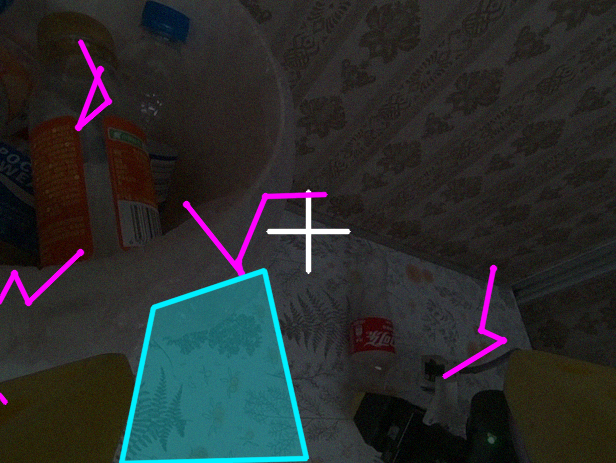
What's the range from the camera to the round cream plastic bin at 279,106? About 8.3 in.
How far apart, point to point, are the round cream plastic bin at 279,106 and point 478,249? About 27.3 in.
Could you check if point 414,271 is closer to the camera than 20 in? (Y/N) N.
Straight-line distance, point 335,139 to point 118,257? About 17.1 in.
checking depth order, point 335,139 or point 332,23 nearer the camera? Point 332,23.
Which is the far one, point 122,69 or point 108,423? Point 122,69.
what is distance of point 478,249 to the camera About 31.0 in.
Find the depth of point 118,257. About 5.1 in.
